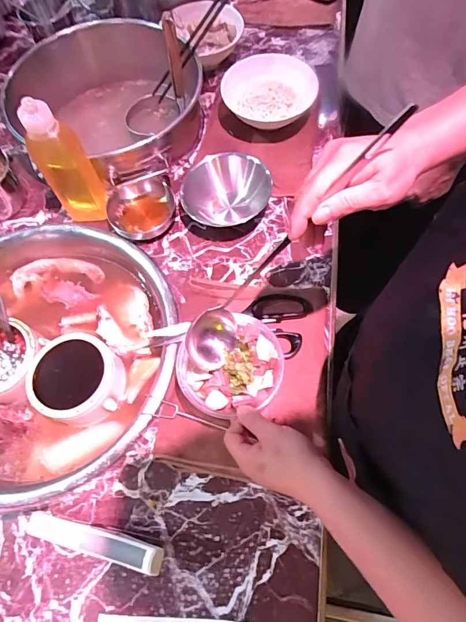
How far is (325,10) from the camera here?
90.9cm

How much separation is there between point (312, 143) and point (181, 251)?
32.0 cm

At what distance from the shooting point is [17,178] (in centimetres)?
74.0

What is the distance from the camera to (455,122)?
35.5 centimetres

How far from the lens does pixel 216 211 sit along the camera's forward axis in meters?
0.699

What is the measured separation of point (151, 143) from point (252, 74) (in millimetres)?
251

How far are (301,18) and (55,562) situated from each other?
3.683 feet

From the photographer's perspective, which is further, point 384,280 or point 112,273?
point 384,280

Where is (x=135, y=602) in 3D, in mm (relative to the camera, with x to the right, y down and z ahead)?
(-116, 348, 471)

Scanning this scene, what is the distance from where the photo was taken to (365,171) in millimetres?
338

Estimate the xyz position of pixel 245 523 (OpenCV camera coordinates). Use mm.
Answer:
(16, 268, 497)

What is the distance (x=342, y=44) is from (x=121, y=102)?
49.7 cm

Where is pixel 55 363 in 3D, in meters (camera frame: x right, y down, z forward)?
(-0.266, 0.078, 0.591)

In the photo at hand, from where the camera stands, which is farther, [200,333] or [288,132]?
[288,132]

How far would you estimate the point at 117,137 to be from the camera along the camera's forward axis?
847mm

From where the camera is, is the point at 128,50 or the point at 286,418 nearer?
the point at 286,418

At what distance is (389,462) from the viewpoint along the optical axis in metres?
0.347

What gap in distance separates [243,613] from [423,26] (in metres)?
0.811

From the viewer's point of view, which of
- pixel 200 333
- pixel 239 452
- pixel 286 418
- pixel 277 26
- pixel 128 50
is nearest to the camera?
pixel 239 452

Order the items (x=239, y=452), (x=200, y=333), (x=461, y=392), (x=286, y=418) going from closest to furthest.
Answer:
(x=461, y=392) < (x=239, y=452) < (x=200, y=333) < (x=286, y=418)

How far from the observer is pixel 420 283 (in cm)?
31.3

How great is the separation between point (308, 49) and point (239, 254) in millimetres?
538

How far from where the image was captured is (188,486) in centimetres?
51.9
